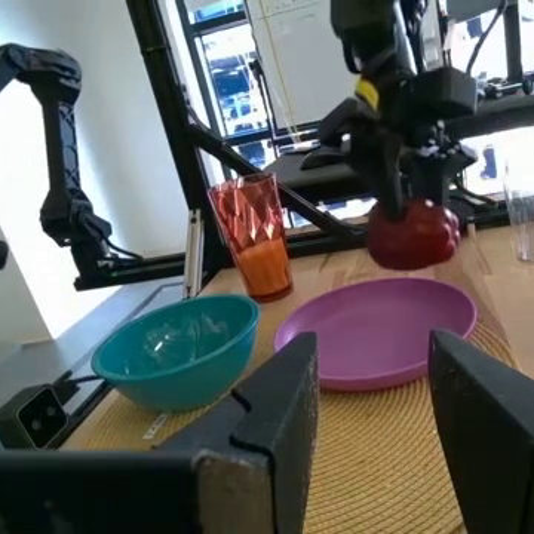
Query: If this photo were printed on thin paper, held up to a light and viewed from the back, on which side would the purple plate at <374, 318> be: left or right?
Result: left
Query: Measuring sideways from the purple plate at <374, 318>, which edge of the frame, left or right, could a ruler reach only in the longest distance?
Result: left
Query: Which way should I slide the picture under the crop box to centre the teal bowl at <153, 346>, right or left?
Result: right
